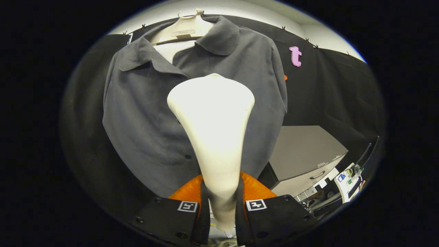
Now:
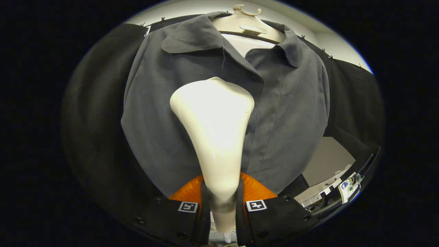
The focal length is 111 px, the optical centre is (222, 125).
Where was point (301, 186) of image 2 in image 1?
[273, 179]
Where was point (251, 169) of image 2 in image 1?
hidden
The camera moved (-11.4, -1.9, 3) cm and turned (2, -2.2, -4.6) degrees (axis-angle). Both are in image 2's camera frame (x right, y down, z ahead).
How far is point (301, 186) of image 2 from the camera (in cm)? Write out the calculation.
Same point in image 1: (273, 179)
Lens distortion: too large to triangulate
Depth: about 23.9 cm
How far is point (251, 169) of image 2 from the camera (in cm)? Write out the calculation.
Same point in image 1: hidden, so can't triangulate
Depth: about 21.1 cm
